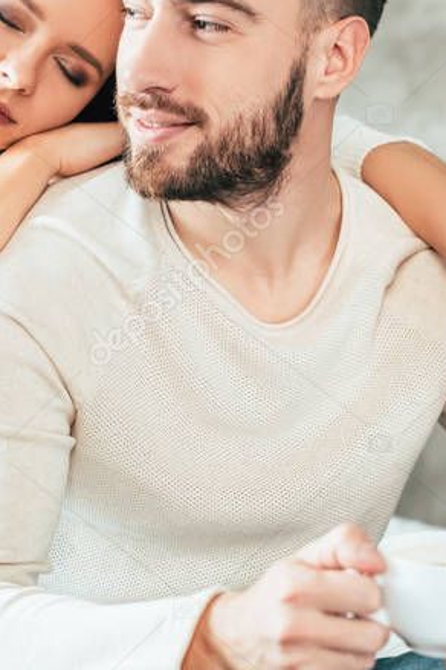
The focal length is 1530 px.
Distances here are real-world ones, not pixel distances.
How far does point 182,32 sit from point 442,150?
1685 millimetres

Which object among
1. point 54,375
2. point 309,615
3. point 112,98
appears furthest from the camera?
point 112,98

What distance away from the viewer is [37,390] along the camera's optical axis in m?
1.31

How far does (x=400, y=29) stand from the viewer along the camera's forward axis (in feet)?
9.69

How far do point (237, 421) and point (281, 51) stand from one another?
1.19 ft

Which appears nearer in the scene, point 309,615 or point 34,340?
point 309,615

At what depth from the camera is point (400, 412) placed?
1.44 m

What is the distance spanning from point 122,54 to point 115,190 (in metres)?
0.13

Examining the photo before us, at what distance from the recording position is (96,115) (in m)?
1.62

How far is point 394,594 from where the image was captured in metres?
1.05

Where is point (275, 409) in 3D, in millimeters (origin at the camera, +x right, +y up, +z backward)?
(48, -68, -1403)

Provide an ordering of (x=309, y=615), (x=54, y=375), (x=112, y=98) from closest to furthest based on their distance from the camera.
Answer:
1. (x=309, y=615)
2. (x=54, y=375)
3. (x=112, y=98)

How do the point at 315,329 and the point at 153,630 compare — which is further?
the point at 315,329

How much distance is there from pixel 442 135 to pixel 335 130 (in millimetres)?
1381

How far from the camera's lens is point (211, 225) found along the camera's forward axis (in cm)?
147

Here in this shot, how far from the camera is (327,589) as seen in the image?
1.05 metres

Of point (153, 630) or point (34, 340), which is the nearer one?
point (153, 630)

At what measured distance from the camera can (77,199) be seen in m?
1.46

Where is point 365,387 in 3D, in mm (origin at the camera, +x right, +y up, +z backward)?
(132, -49, -1435)

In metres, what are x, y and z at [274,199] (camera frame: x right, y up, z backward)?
(0.05, 0.13, -1.48)

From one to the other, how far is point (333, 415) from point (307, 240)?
19 cm

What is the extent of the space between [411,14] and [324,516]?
1.75 metres

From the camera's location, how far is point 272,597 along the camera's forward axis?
1064 millimetres
